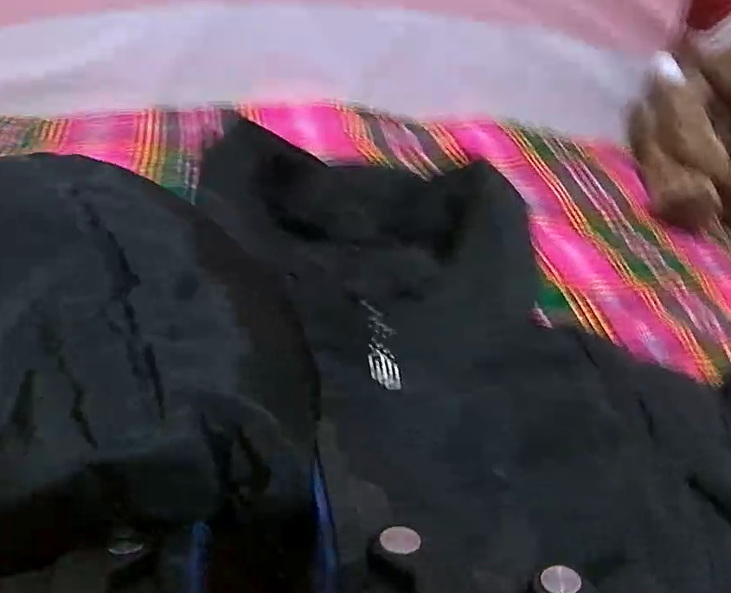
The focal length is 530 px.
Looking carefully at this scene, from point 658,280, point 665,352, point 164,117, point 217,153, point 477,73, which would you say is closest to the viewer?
point 217,153

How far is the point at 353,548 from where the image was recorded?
0.071 meters

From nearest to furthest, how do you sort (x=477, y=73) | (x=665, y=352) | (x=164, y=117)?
(x=665, y=352)
(x=164, y=117)
(x=477, y=73)

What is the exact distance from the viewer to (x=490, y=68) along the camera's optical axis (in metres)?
0.742

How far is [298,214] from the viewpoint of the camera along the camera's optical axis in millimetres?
389

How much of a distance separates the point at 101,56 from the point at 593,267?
2.145ft

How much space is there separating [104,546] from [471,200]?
0.400 m

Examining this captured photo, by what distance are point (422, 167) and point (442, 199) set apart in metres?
0.184

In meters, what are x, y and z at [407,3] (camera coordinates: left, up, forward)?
(-0.075, 0.399, 0.653)

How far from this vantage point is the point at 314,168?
445 millimetres

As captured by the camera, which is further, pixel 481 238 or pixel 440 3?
pixel 440 3

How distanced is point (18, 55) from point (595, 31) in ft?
2.834

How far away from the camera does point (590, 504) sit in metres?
0.267

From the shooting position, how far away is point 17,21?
521mm

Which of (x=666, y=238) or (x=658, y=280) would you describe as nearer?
(x=658, y=280)

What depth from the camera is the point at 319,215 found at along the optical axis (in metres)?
0.455

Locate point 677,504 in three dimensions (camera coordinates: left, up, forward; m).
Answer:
(-0.201, -0.124, 0.272)

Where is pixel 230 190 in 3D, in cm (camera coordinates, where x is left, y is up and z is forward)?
(9.6, 7.7, 37.2)

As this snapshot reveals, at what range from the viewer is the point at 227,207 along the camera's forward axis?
0.369 m

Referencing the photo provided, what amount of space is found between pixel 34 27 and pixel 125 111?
7.08 inches

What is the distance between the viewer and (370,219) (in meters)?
0.465

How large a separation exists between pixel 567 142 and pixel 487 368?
23.30 inches
